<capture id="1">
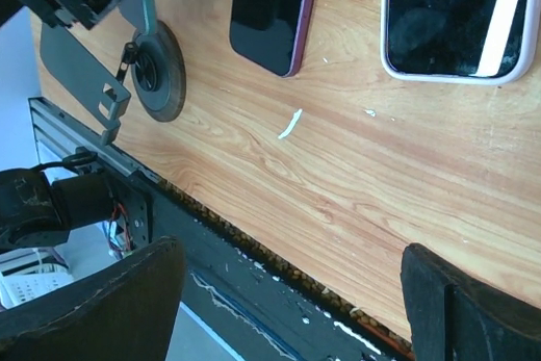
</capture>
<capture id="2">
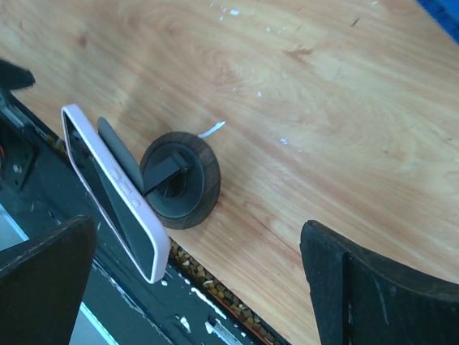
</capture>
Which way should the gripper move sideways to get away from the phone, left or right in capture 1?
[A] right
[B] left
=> [B]
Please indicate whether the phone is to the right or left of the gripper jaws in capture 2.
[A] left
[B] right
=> [A]
